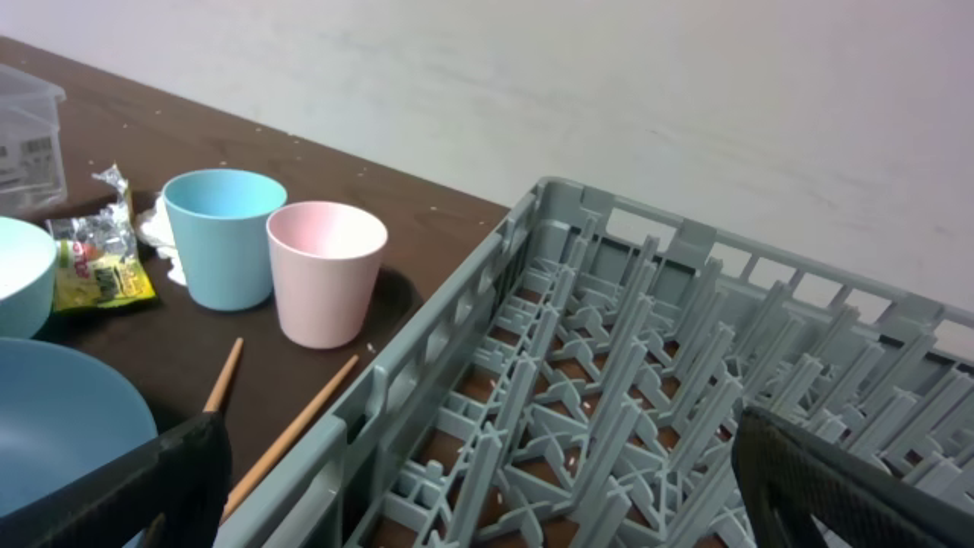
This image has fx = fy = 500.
side shift to align with the light blue cup @ (221,200) = Left: 191 mm
claw tip to the blue plate @ (76,417) distance = 238 mm
the light blue cup @ (221,200) distance along gripper axis = 273 mm
